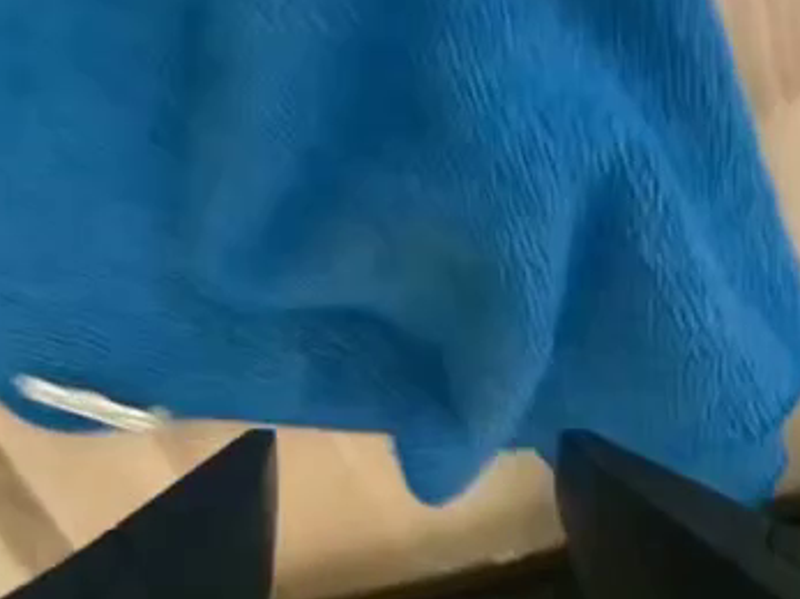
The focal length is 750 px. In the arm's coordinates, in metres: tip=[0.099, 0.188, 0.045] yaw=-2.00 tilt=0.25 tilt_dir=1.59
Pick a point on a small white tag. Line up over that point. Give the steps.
Small white tag: at (88, 408)
Going straight down, the gripper lands at: (465, 342)
Gap right in the image ~ -0.088 m
Gap up in the image ~ -0.031 m
Image right, in the arm's axes = (cos(yaw), sin(yaw)) = (cos(-2.00), sin(-2.00)) = (-0.416, -0.909)
Image up, in the arm's axes = (-sin(yaw), cos(yaw)) = (0.909, -0.416)
Move = gap right * image right + gap up * image up = -0.088 * (-0.416, -0.909) + (-0.031) * (0.909, -0.416) = (0.008, 0.093) m
Goal = tip + move = (0.099, 0.188) + (0.008, 0.093) = (0.107, 0.281) m
Distance to move = sqrt(0.008**2 + 0.093**2) = 0.093 m
Already lined up (within 0.02 m)? 0.093 >= 0.02, so no
